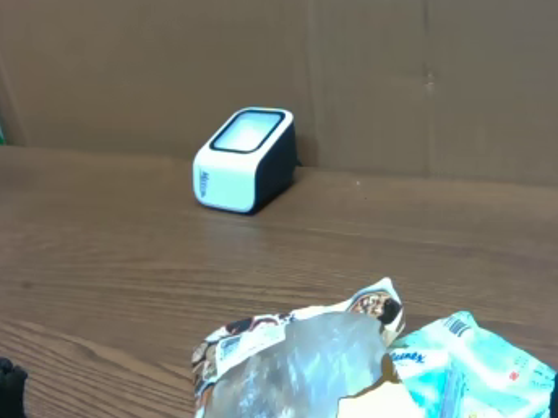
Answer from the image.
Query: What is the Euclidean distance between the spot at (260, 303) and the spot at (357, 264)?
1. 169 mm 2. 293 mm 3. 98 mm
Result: 3.
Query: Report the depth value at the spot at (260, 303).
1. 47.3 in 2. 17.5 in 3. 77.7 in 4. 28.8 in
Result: 2.
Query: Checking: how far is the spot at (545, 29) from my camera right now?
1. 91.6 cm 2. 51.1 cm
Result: 2.
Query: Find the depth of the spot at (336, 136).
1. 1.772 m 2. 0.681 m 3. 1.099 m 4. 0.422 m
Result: 2.
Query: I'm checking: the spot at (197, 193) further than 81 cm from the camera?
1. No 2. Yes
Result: 1.
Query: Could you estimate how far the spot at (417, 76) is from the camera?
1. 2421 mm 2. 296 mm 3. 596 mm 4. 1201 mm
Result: 3.
